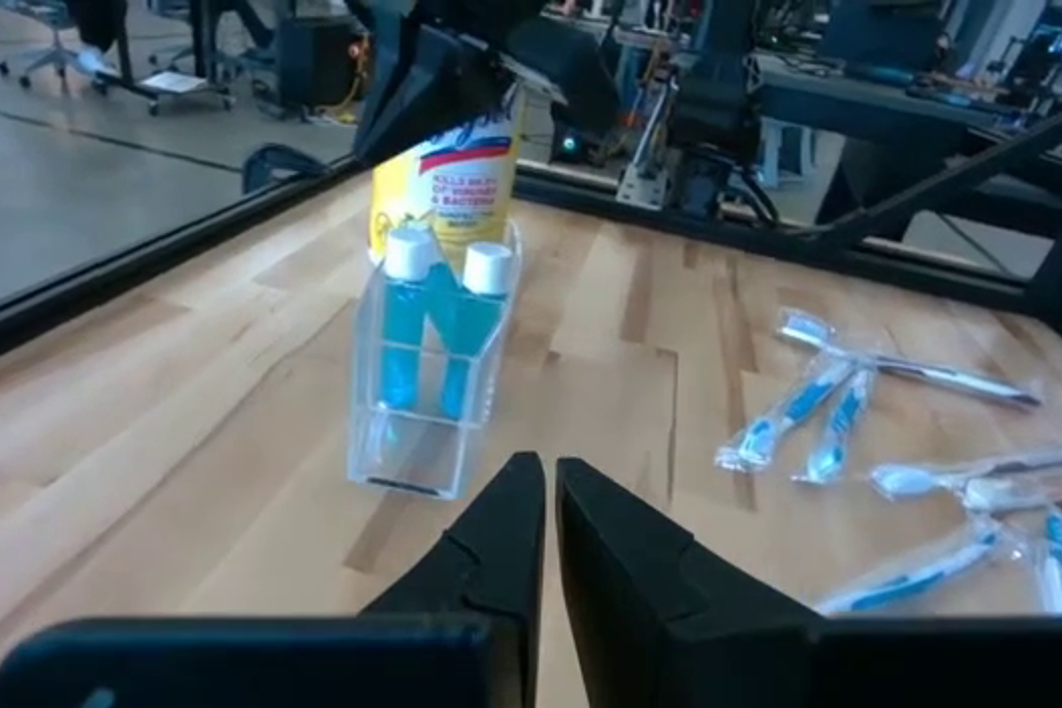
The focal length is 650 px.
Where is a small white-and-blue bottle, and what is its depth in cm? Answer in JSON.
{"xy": [487, 272], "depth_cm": 32.1}
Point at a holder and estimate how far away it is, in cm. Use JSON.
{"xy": [415, 441], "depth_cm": 33.7}
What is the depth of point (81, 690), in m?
0.036
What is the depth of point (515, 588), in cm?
6.4
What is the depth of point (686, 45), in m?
0.639
